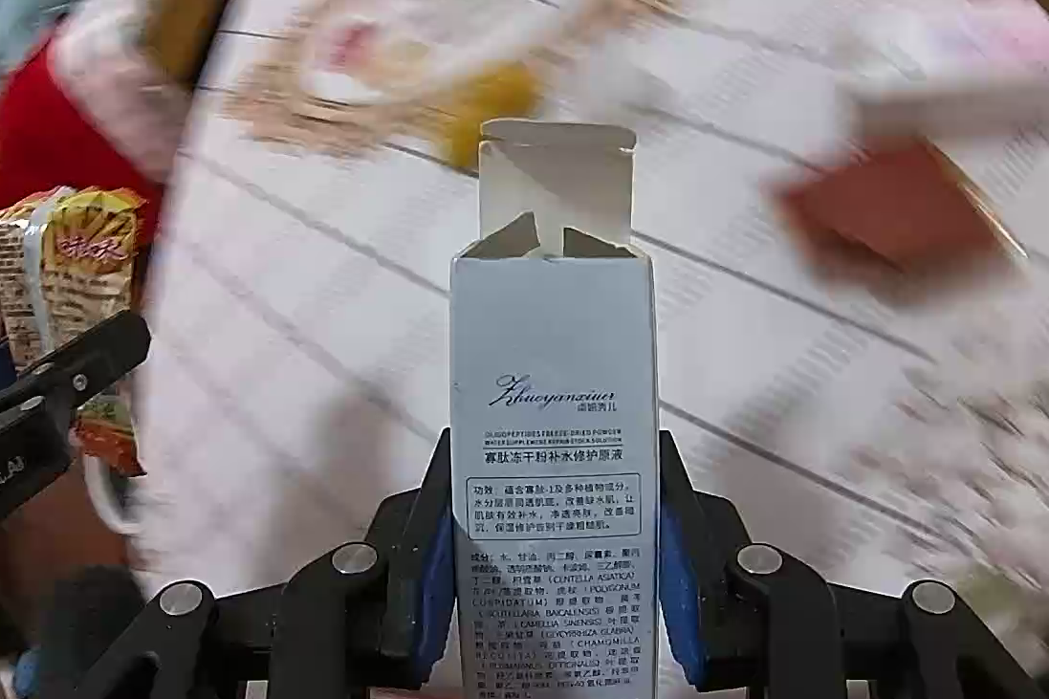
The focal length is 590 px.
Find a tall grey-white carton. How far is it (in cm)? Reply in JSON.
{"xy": [557, 407], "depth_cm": 9.5}
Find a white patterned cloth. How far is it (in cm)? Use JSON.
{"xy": [981, 433], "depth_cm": 16.3}
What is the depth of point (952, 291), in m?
0.18
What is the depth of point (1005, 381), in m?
0.16
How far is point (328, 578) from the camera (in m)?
0.07
